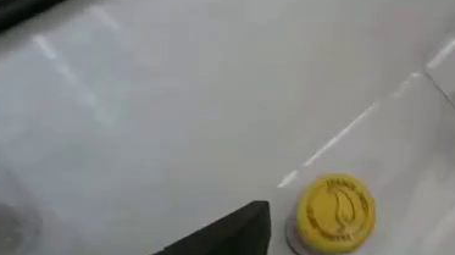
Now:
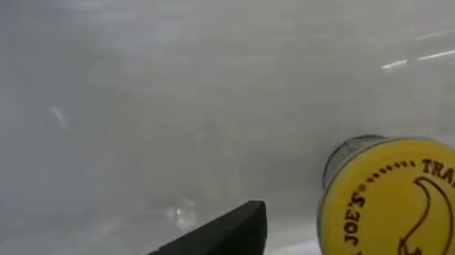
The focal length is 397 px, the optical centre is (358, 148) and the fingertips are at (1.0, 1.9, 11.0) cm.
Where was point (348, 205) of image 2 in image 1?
[306, 206]
